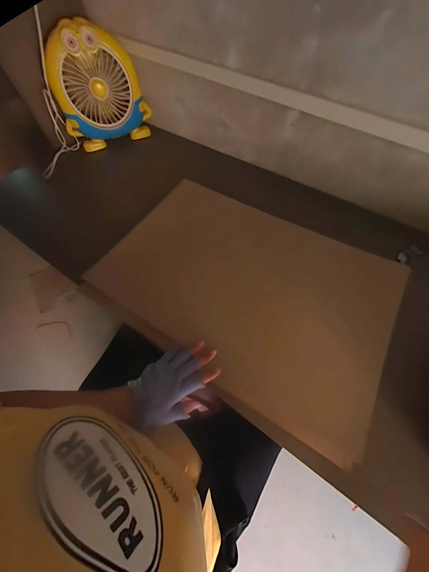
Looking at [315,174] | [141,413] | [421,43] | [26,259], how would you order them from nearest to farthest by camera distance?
[141,413] → [421,43] → [315,174] → [26,259]

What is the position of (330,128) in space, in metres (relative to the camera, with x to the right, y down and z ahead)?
(0.281, -0.381, 0.522)

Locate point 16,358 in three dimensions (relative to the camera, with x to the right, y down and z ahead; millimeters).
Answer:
(-1090, 398, 1191)

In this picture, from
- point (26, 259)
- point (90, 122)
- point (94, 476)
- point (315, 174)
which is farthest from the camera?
point (26, 259)

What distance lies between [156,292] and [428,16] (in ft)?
2.280

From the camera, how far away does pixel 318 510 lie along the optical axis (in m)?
0.888

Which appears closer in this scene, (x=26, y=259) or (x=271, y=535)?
(x=271, y=535)

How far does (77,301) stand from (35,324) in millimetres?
264

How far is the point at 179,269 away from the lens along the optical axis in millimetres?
567

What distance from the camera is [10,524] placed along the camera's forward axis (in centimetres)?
15.1

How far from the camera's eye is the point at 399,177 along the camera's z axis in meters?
0.512

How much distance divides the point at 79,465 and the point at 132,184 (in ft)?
3.138

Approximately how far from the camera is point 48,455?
19.6cm

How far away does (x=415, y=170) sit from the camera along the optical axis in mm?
487

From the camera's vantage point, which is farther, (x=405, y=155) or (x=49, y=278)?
(x=49, y=278)

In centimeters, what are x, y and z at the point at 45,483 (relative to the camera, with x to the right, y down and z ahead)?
(-13.8, 16.1, 17.7)

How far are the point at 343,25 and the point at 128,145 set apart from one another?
2.312 feet

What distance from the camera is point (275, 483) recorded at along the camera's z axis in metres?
1.009

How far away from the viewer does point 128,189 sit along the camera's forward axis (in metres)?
0.927

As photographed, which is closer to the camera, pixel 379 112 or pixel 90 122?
pixel 379 112

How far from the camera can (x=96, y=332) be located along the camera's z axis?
1201mm

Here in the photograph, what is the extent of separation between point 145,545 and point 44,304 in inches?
59.74

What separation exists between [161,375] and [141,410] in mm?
55
